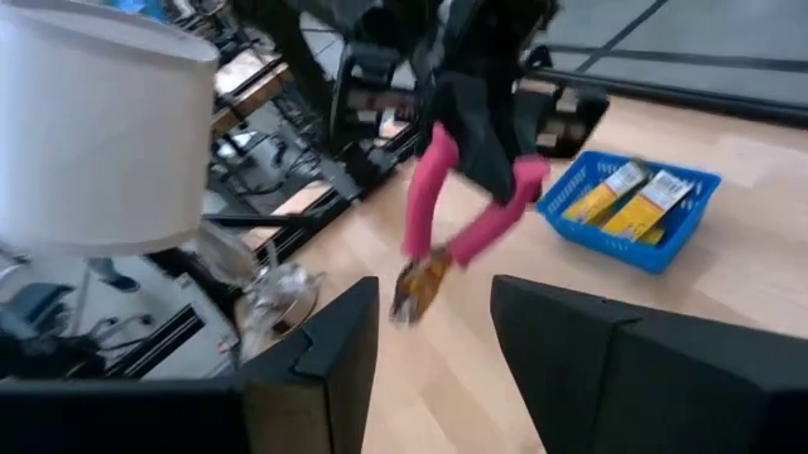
1. At which pixel can you see a blue tray, and how far away, in cm?
<647, 254>, 41.3 centimetres
